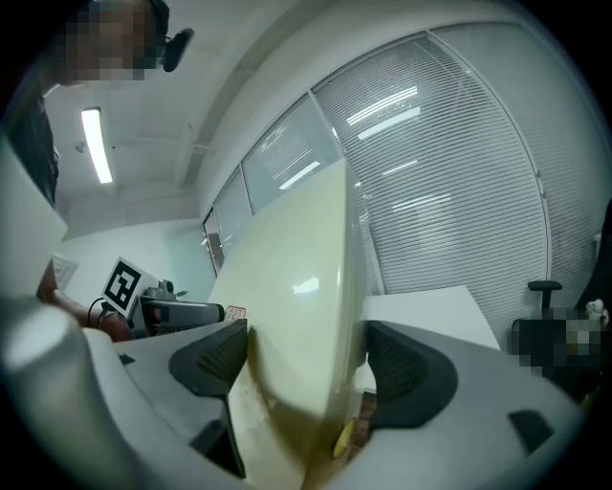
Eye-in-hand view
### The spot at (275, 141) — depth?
1117 millimeters

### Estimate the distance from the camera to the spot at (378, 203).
768 millimeters

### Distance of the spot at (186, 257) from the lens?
2356 millimeters

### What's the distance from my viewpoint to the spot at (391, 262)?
777 millimeters

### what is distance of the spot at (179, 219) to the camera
2327 millimeters

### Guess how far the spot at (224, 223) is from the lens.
1918 millimeters

